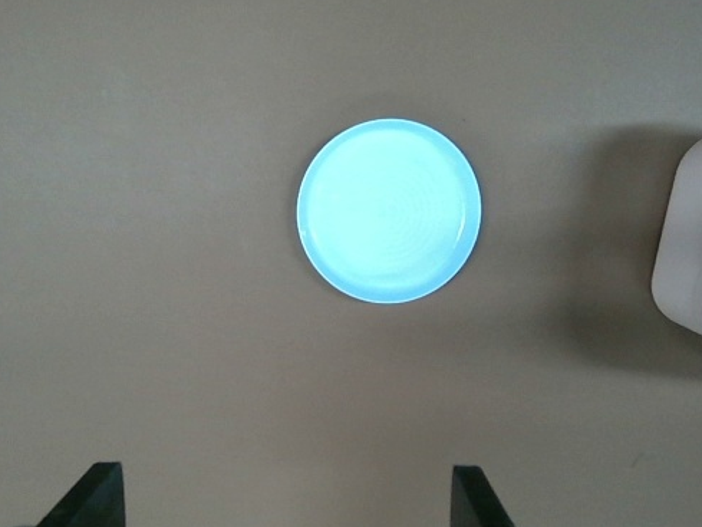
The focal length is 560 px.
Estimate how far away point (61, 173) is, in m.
0.59
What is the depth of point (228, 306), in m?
0.60
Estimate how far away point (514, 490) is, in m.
0.63
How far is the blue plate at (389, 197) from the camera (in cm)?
56.6
